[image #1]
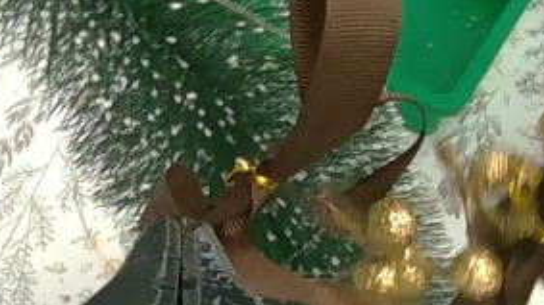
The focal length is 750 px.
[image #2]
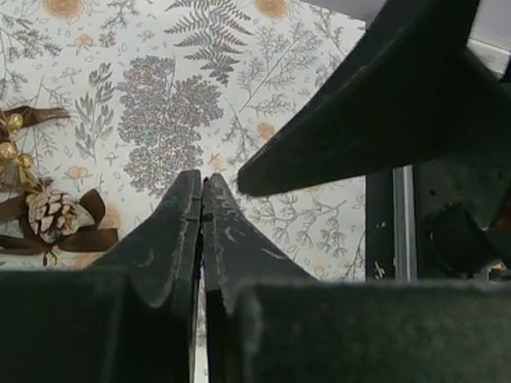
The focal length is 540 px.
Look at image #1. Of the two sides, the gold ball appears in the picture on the right.
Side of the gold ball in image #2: left.
